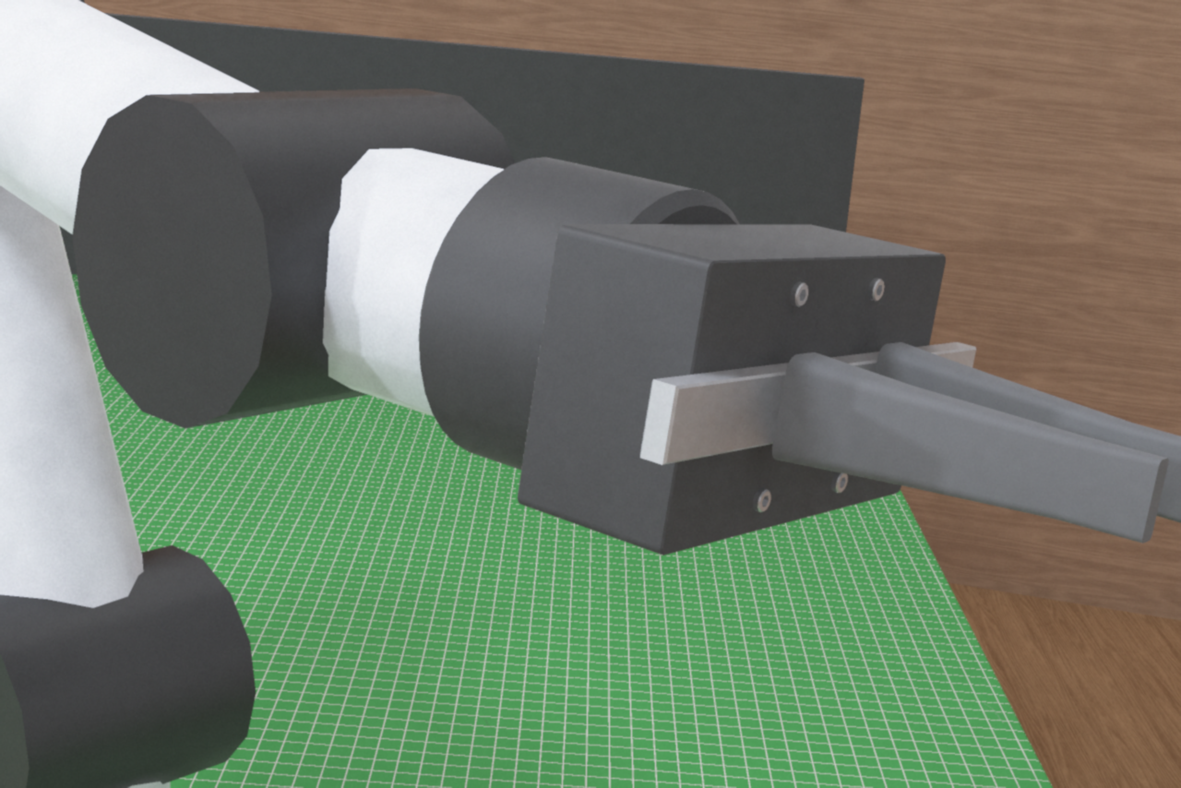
The distance between the camera and the spot at (865, 38) comes out to 2969 mm.
The depth of the spot at (247, 723) is 628 mm.
In camera coordinates, the spot at (605, 478) has a depth of 356 mm.
The straight-line distance between the spot at (870, 180) and the spot at (247, 723) is 2510 mm.
Seen from the camera, the spot at (1006, 530) lies at a depth of 3105 mm.
The distance between the camera and the spot at (870, 180) comes out to 3022 mm.
Of the spot at (329, 257) and the spot at (1055, 417), the more distant from the viewpoint is the spot at (329, 257).
